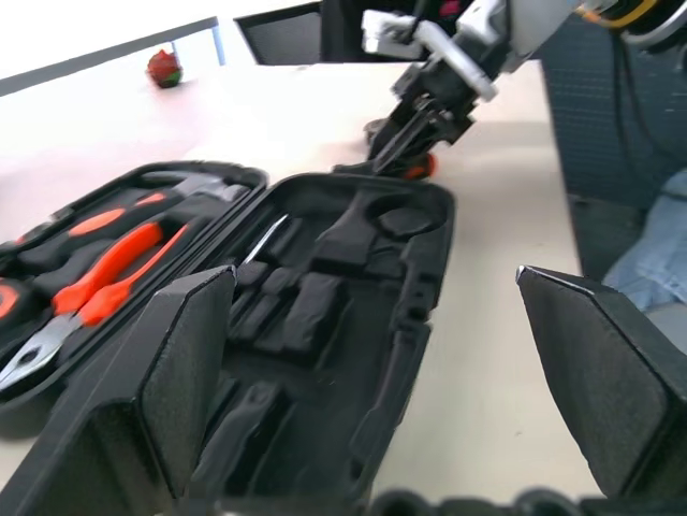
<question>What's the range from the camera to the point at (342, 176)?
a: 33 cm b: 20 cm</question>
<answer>a</answer>
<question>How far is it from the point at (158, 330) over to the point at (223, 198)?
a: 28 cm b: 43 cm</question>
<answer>a</answer>
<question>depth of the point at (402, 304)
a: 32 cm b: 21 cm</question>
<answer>b</answer>
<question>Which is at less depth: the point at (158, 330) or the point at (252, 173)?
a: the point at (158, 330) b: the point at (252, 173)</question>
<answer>a</answer>
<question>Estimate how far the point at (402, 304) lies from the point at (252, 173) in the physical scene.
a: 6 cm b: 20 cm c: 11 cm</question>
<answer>b</answer>
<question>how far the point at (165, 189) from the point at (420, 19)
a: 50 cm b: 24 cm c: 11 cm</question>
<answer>b</answer>
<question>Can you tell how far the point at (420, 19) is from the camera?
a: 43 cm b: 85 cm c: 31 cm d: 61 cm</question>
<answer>c</answer>
